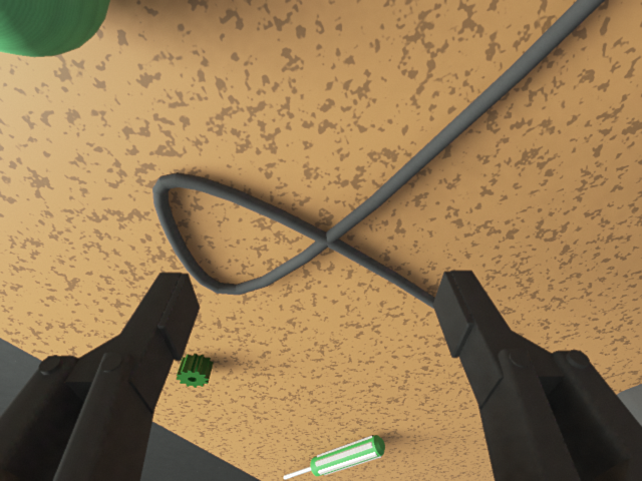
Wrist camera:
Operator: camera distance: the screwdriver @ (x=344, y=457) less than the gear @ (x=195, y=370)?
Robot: no
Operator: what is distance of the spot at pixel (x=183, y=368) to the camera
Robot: It's roughly 19.7 cm from the lens.
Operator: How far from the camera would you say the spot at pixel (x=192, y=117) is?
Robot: That's 11.6 cm.
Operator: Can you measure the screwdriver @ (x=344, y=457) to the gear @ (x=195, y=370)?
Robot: I get 17.2 cm.
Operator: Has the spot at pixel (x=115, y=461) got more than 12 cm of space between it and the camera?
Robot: no
